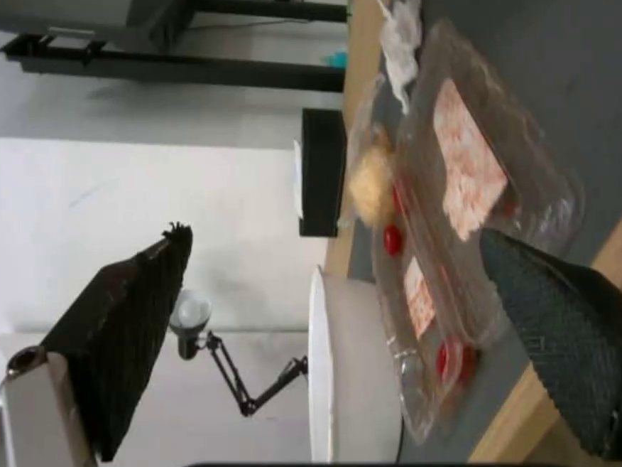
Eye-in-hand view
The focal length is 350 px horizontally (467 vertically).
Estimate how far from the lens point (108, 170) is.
892 mm

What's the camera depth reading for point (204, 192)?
941 mm

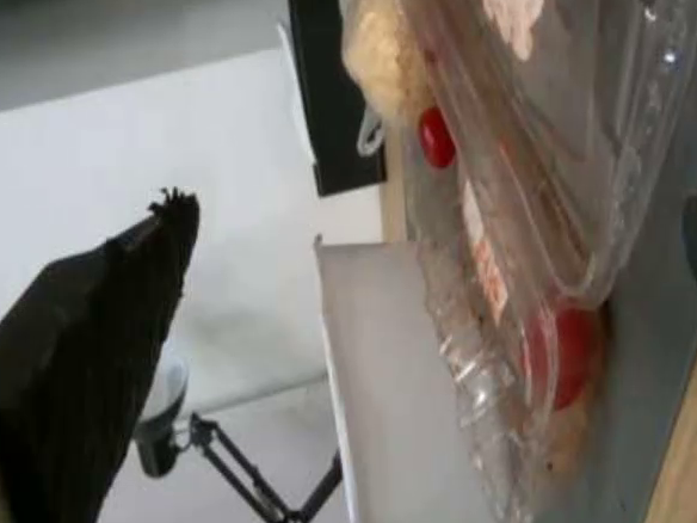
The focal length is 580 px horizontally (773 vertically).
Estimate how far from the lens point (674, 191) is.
135 mm

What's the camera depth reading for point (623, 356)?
175 mm

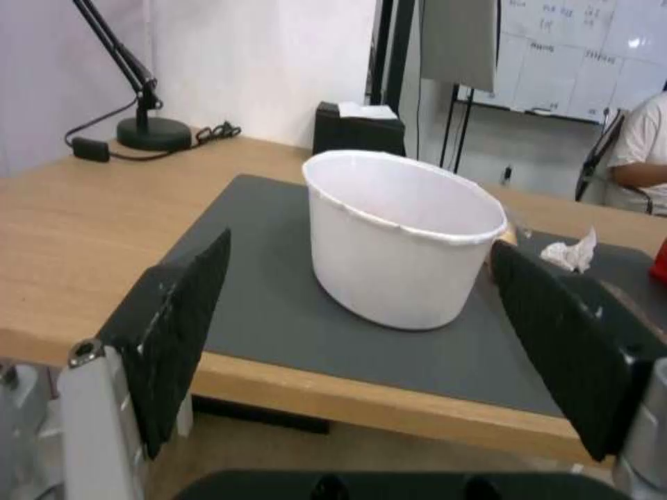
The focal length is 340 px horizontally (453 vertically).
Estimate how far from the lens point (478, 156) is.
2907 mm

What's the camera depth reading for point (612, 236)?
683 mm

